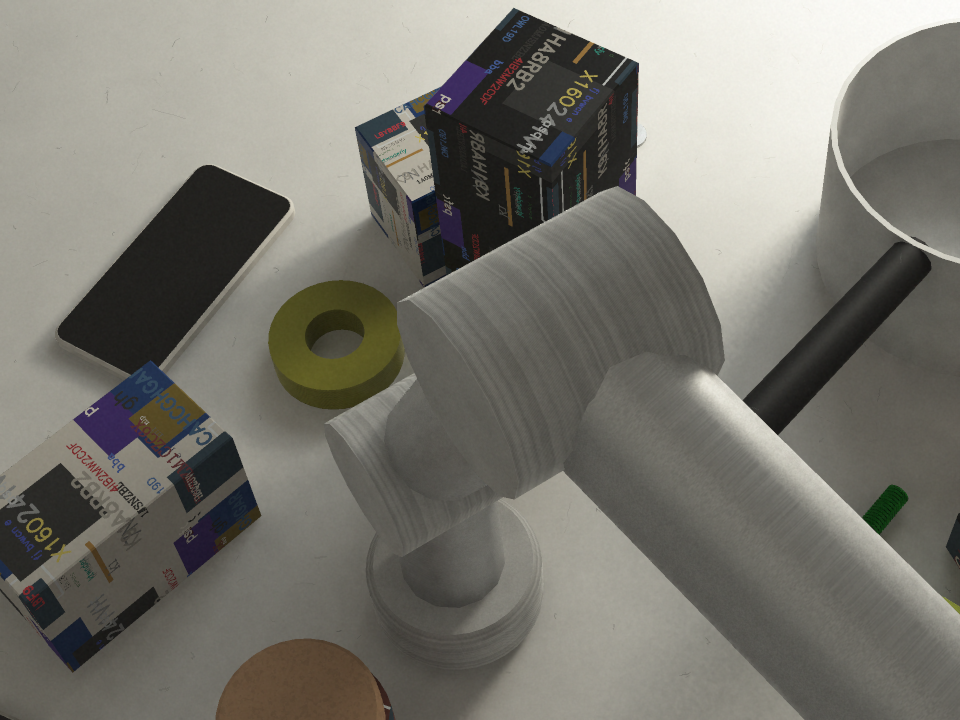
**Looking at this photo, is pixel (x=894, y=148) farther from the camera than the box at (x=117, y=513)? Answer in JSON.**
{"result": true}

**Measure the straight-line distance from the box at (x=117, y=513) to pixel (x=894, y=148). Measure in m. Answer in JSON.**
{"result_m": 0.483}

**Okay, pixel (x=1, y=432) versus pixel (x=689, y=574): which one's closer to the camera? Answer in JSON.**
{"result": "pixel (x=689, y=574)"}

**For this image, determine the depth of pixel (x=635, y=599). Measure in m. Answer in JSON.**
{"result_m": 0.787}

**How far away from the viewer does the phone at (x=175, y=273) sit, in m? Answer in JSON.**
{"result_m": 0.907}

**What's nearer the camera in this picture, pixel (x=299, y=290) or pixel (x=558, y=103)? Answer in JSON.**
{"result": "pixel (x=558, y=103)"}

